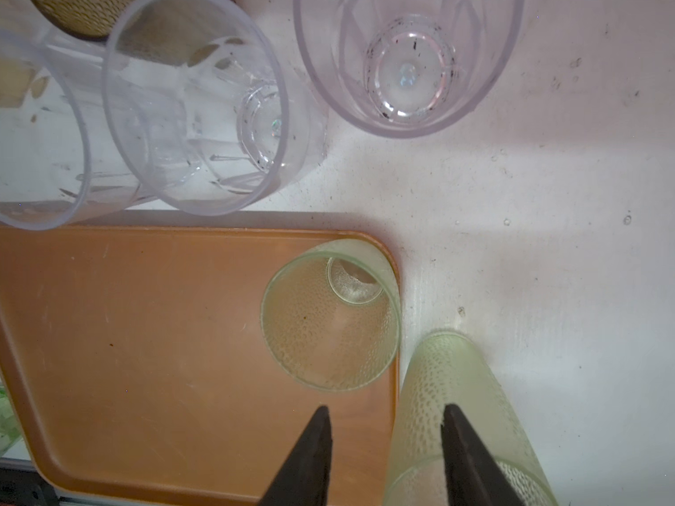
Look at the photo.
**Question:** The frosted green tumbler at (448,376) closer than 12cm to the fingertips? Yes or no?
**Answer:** Yes

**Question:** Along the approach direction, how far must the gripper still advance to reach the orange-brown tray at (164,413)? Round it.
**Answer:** 13cm

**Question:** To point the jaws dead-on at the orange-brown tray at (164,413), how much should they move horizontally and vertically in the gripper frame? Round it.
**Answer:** Left 20cm and down 17cm

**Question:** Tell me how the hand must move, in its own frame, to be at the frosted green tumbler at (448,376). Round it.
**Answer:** Right 4cm, down 5cm and forward 6cm

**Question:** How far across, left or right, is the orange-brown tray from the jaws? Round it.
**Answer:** Left 20cm

